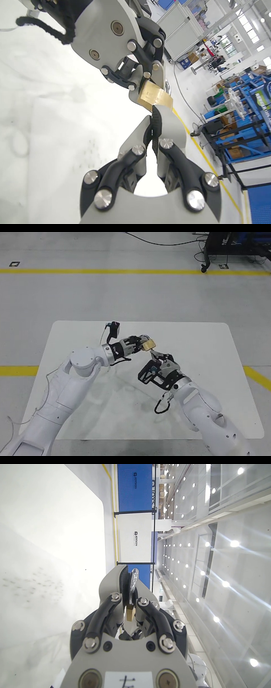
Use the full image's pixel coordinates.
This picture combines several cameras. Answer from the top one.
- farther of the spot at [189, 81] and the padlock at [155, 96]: The spot at [189, 81]
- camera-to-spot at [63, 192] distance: 9 inches
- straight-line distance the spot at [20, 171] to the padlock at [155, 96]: 10 inches
